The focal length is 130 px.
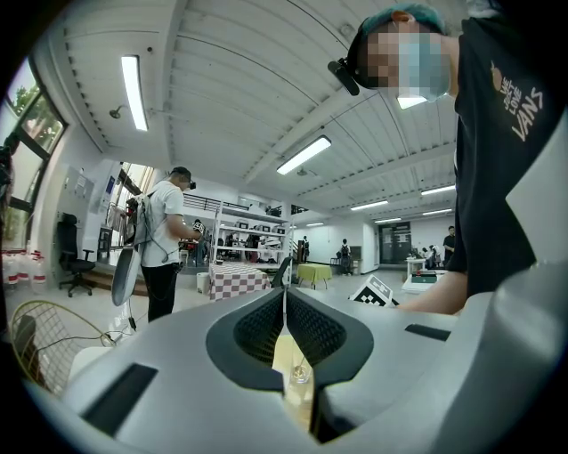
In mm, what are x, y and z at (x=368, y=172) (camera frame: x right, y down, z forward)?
(2029, -1321, 2792)

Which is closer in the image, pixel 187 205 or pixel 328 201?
pixel 328 201

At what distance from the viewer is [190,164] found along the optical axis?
2875 millimetres

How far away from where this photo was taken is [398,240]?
15.985ft

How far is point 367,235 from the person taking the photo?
4.995 meters

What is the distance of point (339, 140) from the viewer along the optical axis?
2.067 meters

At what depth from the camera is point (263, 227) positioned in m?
3.418

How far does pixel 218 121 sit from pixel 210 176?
179.7 cm

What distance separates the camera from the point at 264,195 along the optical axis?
4.162 metres

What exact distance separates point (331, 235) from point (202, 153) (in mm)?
5300

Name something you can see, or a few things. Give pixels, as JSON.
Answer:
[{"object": "spoon", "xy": [298, 369]}]

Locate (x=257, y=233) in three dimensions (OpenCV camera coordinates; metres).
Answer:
(-0.654, 0.167, 3.303)

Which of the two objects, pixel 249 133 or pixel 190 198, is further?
pixel 190 198

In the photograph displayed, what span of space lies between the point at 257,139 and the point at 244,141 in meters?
0.279

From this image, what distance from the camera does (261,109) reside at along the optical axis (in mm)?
1565

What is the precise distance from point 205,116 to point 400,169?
3.895 metres

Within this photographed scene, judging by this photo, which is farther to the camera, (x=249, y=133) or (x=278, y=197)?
(x=278, y=197)

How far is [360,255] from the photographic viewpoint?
4814 mm
